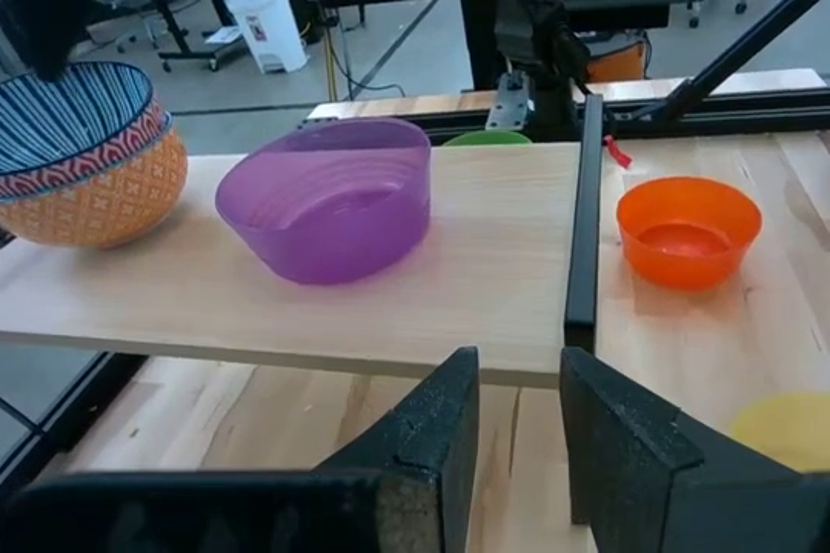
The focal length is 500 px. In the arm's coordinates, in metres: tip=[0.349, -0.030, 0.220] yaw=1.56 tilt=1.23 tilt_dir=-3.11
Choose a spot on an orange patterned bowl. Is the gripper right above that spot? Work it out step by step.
Orange patterned bowl: pixel (111, 195)
Where the gripper would land: below the picture
Error right in the picture ≈ -0.223 m
Error up in the picture ≈ 0.176 m
Picture right, in the arm's axes = (cos(yaw), sin(yaw)) = (cos(1.56), sin(1.56)) = (0.011, 1.000)
Picture up, in the arm's axes = (-sin(yaw), cos(yaw)) = (-1.000, 0.011)
Move = error right × picture right + error up × picture up = -0.223 × (0.011, 1.000) + 0.176 × (-1.000, 0.011) = (-0.178, -0.221) m
New position = tip + move = (0.349, -0.030) + (-0.178, -0.221) = (0.171, -0.251) m
Length of the move = √((-0.178)² + (-0.221)²) = 0.284 m
Lined up (within 0.02 m)? 0.284 ≥ 0.02, so no
